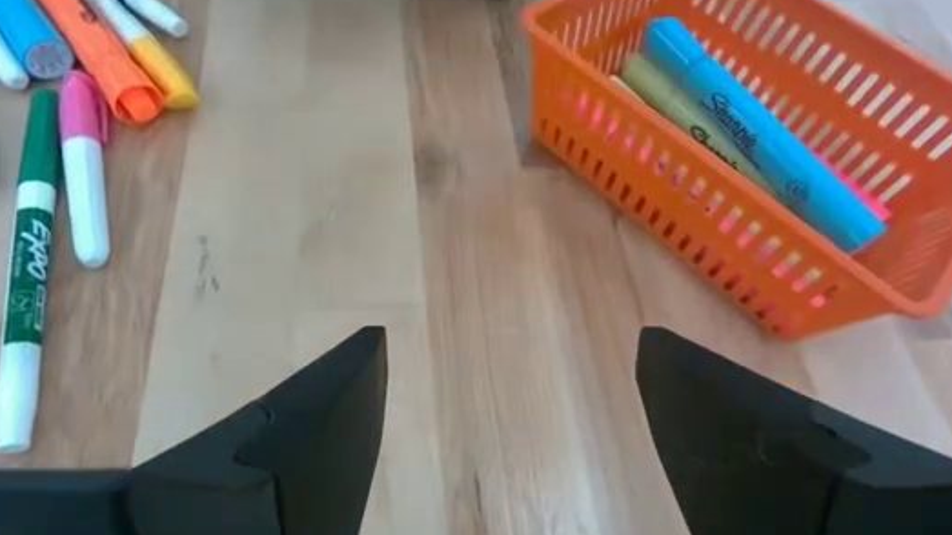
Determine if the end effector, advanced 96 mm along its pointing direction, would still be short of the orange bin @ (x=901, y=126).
Yes
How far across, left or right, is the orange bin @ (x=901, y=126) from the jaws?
Right by 16.1 cm
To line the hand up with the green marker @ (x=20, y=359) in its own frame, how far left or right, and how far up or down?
Left by 13.5 cm; down by 3.3 cm
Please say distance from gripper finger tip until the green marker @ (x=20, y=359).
~14.7 cm
